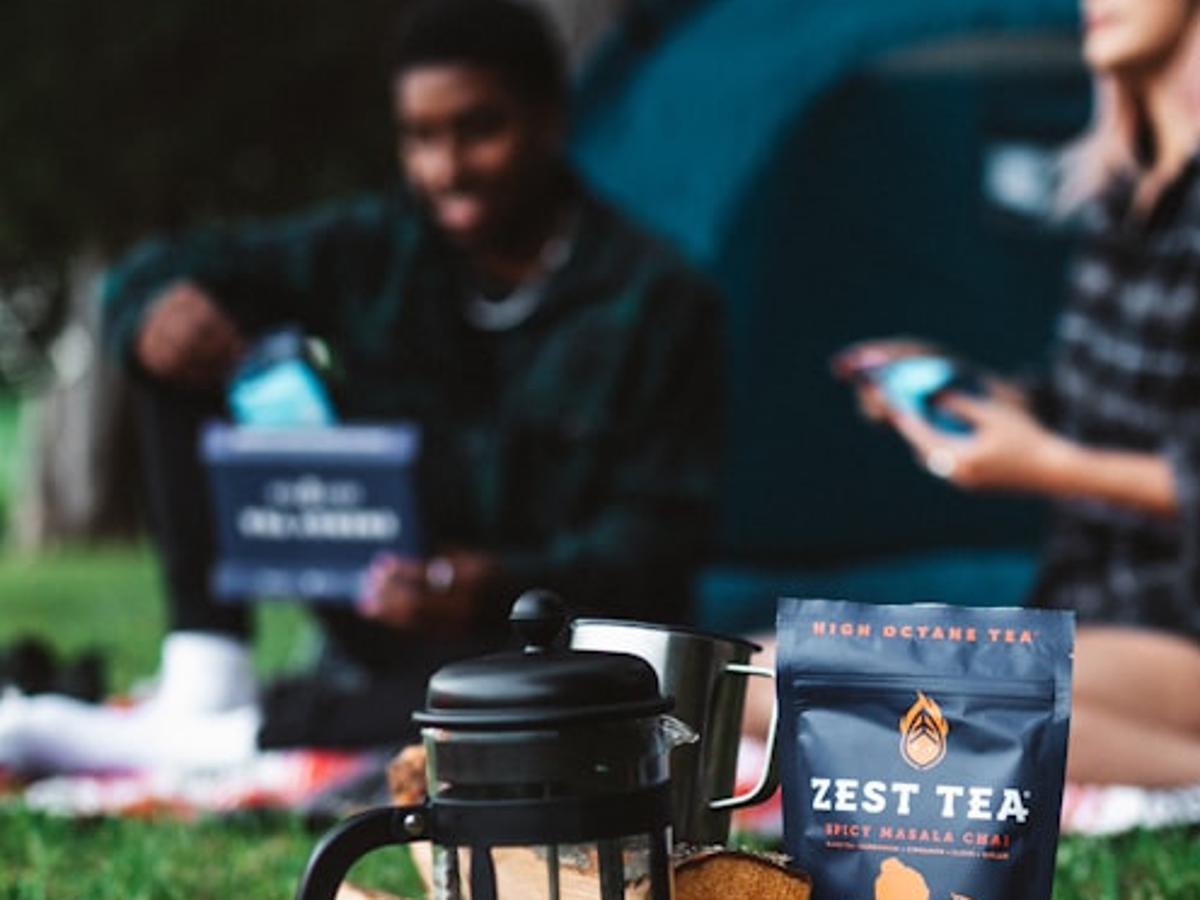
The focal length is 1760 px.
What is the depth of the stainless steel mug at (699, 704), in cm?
124.7
